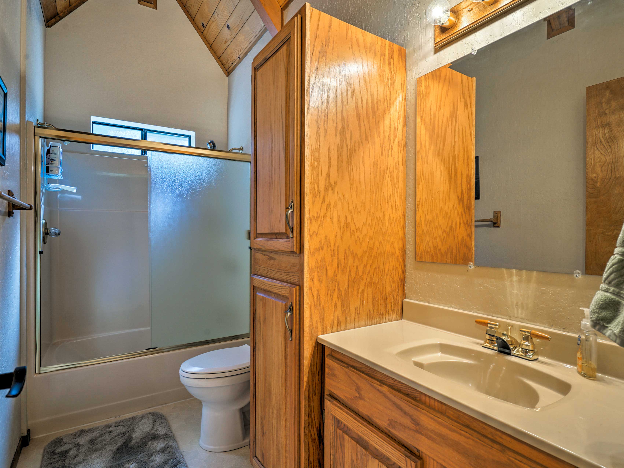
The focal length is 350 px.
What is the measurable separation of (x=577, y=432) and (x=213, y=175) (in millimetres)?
2492

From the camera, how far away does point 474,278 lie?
4.08ft

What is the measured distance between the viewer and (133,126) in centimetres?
310

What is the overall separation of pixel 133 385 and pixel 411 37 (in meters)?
2.56

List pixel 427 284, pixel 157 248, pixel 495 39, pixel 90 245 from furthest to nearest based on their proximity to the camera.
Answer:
1. pixel 90 245
2. pixel 157 248
3. pixel 427 284
4. pixel 495 39

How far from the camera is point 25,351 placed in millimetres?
1961

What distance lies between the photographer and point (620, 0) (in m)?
0.91

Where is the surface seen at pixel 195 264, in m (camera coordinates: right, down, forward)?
(-0.87, 0.23, 2.59)

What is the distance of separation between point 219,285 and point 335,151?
175 centimetres

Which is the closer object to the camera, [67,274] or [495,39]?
[495,39]

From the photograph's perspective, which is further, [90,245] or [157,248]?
[90,245]

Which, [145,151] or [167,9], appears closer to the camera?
[145,151]

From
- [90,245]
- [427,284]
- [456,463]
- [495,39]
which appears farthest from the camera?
[90,245]

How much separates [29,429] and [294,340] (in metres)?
1.83

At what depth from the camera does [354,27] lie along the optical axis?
1342mm

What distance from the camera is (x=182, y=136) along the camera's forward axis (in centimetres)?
331

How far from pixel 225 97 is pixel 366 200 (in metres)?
2.63

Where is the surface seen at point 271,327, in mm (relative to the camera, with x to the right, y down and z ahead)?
(-169, 393, 1453)

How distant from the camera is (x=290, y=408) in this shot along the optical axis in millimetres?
1307

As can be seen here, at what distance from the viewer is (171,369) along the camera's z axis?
7.90 feet

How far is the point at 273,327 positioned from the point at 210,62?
9.61ft

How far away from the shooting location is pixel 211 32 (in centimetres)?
315

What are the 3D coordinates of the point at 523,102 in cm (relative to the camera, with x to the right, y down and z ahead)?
(68, -42, 110)
